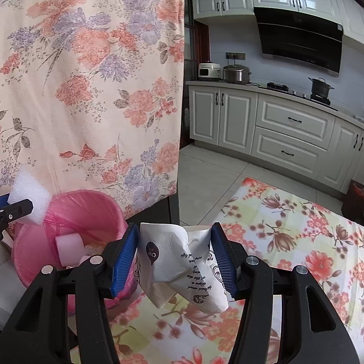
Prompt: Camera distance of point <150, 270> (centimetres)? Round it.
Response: Close to 9 centimetres.

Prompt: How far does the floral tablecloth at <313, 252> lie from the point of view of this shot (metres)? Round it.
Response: I'd say 0.26 metres.

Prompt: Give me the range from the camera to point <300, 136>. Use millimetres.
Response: It's roughly 1224 millimetres from the lens.

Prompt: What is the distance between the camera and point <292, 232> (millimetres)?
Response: 306 millimetres from the camera.

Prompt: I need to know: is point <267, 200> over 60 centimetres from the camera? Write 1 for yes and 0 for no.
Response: 0

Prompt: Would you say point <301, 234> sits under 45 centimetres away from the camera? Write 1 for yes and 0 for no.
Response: 1

